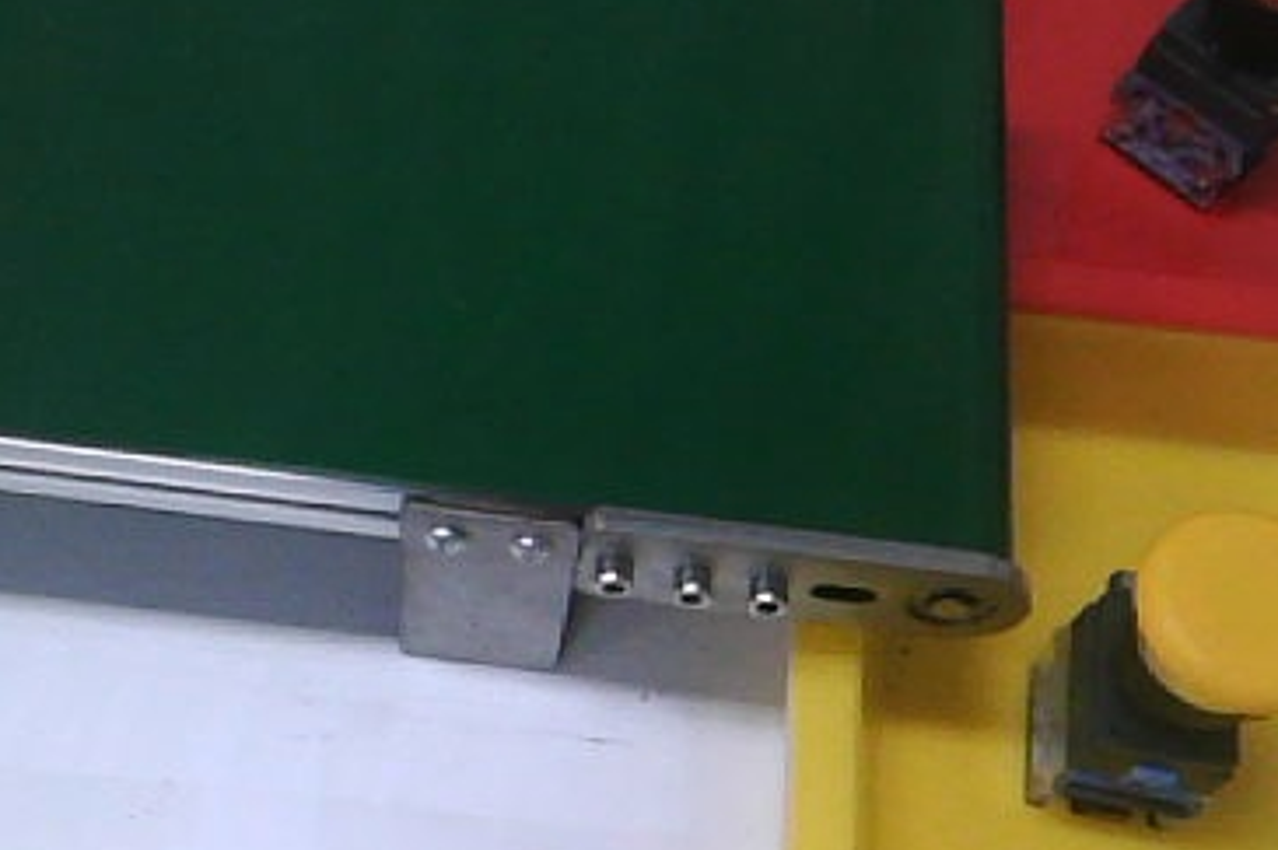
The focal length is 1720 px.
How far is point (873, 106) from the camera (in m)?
0.352
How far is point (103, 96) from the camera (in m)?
0.345
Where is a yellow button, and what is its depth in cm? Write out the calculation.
Position in the image: (1251, 620)
Endpoints: (1248, 515), (1248, 715)
Size in pixels = 715 - 515 = 200 px
Actual size ≈ 3.6 cm
Distance from the camera = focal length * actual size / size in pixels = 1720 * 3.6 / 200 = 31.0 cm
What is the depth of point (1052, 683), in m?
0.351
